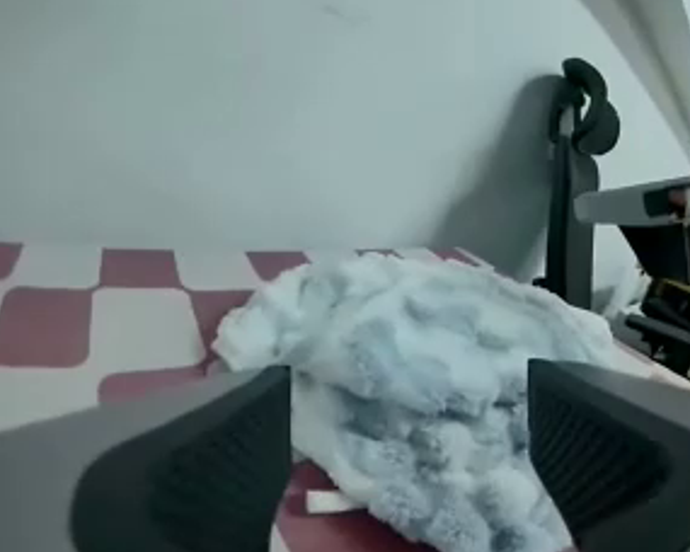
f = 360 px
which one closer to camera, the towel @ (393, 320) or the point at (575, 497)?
point at (575, 497)
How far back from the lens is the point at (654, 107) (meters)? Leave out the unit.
1.010
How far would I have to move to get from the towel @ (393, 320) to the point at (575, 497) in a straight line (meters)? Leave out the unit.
0.132
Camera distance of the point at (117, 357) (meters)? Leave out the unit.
0.224
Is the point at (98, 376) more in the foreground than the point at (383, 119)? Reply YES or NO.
YES
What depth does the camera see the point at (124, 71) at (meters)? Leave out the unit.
0.296
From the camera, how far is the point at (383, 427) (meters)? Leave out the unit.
0.178
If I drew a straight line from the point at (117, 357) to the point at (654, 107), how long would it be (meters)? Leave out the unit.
1.708
